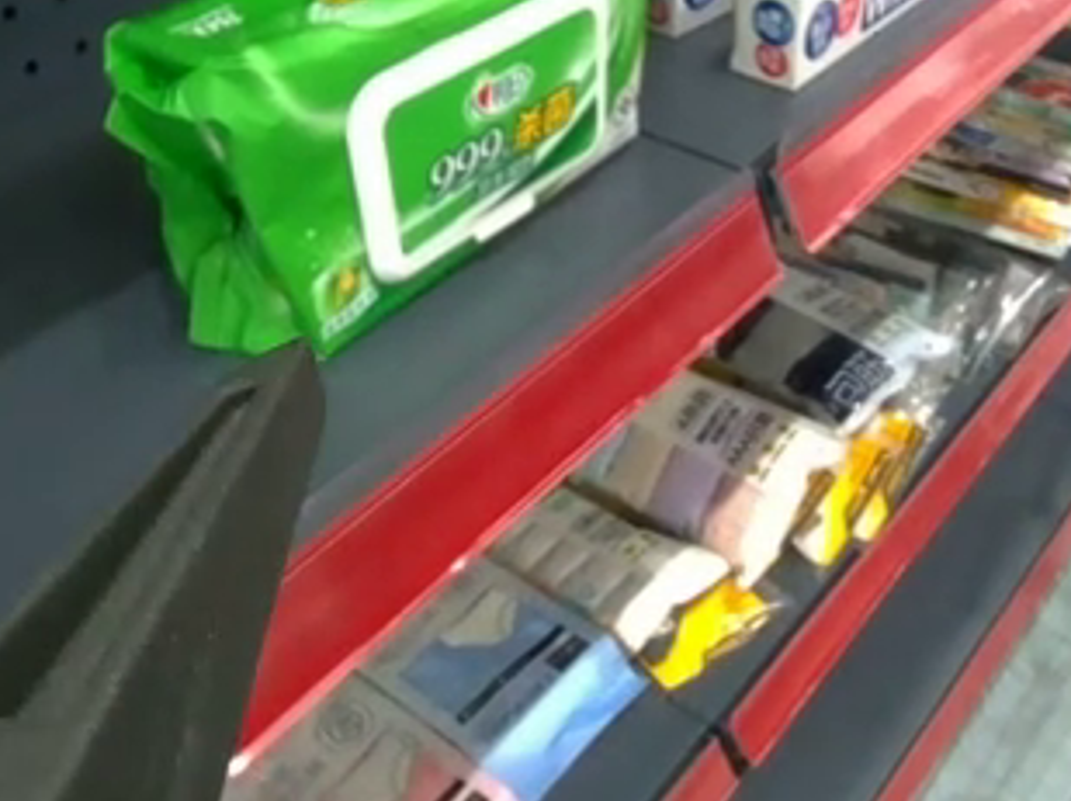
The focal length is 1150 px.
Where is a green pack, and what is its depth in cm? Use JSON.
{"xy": [376, 95], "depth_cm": 33.2}
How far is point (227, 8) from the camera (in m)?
0.341
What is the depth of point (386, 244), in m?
0.364
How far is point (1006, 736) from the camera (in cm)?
128.7
